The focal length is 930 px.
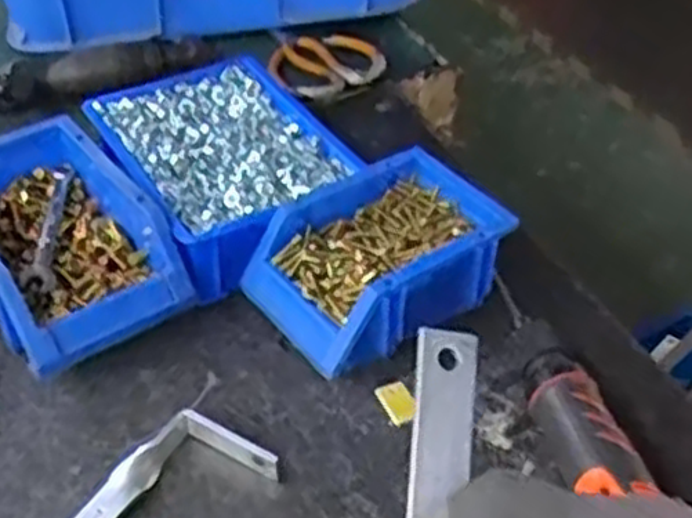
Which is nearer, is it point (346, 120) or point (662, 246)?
point (346, 120)

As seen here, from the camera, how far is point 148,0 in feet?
2.838

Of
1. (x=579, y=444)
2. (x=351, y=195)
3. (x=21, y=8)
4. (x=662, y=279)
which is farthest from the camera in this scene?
(x=662, y=279)

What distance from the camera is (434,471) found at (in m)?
0.312

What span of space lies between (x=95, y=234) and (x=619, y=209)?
64.72 inches

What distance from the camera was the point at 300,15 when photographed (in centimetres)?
90.2

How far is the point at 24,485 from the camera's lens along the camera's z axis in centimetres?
53.0

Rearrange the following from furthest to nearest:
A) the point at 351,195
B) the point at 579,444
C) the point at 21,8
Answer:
1. the point at 21,8
2. the point at 351,195
3. the point at 579,444

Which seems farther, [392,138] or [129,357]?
[392,138]

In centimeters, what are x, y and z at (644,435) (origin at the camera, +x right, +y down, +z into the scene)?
(17.8, 10.6, 56.0)

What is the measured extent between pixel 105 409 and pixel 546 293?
30.5cm

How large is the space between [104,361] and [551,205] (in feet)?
5.419

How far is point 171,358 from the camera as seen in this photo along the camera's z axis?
605 millimetres

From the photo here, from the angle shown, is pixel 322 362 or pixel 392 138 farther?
pixel 392 138

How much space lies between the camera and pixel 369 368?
0.592m

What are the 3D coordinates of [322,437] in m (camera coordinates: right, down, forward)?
(-0.014, 0.107, 0.556)

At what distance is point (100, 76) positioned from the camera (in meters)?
0.809

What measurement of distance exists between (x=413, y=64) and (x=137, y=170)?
1.174 feet

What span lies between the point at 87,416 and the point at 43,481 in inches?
2.03

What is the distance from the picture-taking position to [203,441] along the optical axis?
54.6cm

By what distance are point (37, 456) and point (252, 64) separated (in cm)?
36.4

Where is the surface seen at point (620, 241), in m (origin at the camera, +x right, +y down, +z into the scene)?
(0.600, -0.039, 2.052)

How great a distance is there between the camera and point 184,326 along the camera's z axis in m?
0.624
